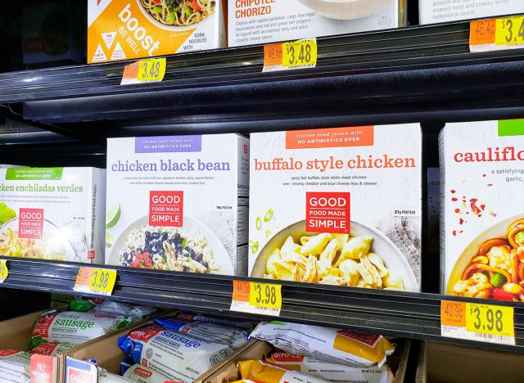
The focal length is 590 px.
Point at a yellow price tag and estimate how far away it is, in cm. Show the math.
Position in the image: (256, 298)
Edges: (232, 295), (281, 300)
Size in the image = sqrt((281 - 232)^2 + (300 - 295)^2) = 49 px
Real size: about 4.7 cm
Depth = focal length * real size / size in the image = 590 * 4.7 / 49 = 56.6 cm
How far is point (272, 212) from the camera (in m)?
0.602
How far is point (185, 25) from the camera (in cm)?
64.6
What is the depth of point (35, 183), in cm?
71.9
